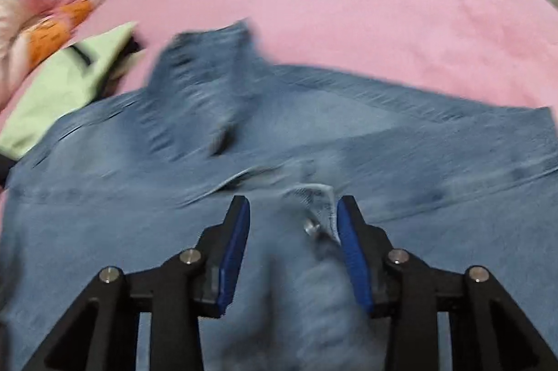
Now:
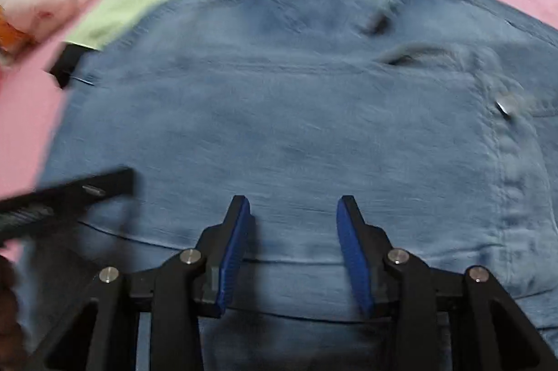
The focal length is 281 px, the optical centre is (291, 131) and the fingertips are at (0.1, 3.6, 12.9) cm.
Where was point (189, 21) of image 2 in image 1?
[80, 140]
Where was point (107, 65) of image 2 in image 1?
[28, 182]
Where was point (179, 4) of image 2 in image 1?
[73, 120]
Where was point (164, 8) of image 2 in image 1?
[62, 126]
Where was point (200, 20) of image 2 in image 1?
[90, 138]
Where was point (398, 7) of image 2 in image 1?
[247, 113]
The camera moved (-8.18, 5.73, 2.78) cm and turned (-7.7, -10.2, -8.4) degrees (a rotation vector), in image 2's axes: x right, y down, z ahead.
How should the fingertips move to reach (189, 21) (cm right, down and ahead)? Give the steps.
Match in image 1: (80, 140)
Lens distortion: too large to triangulate
Depth ≈ 25.6 cm
Right of the camera ≈ -10.4 cm
Down from the camera ≈ -11.2 cm
From the fingertips = (right, down, depth) - fingertips = (-10.4, -11.2, 25.6) - (0.1, 3.6, 12.9) = (-10.5, -14.8, 12.7) cm
Is that point where the fingertips would close? no
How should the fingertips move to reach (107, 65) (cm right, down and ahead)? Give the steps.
Match in image 1: (28, 182)
Lens distortion: too large to triangulate
Depth ≈ 26.0 cm
Right of the camera ≈ -20.6 cm
Down from the camera ≈ -7.3 cm
From the fingertips = (right, down, depth) - fingertips = (-20.6, -7.3, 26.0) - (0.1, 3.6, 12.9) = (-20.7, -10.9, 13.1) cm
Is that point where the fingertips would close? no
